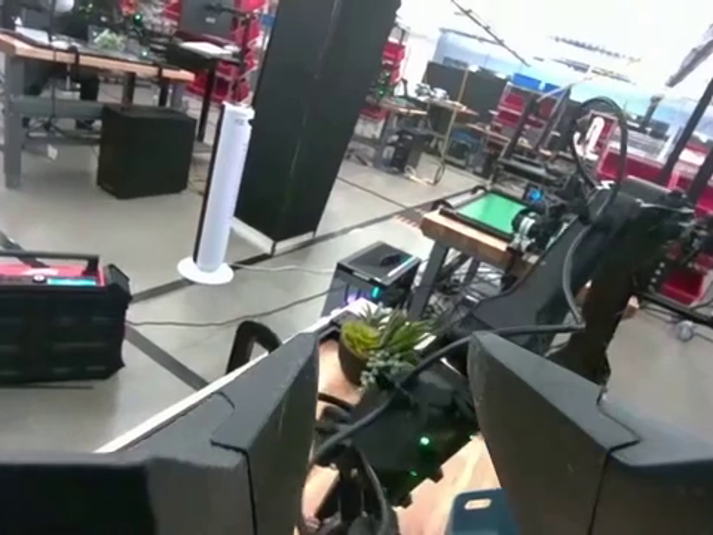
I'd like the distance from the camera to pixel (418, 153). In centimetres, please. Around 599.8 cm.
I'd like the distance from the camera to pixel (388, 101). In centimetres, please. Around 576.5 cm.
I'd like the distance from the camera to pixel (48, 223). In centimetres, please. Around 273.7 cm.
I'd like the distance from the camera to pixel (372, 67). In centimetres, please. Around 331.7 cm.
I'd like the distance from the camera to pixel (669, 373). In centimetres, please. Around 343.0 cm.
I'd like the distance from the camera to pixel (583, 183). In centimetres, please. Around 181.2 cm.
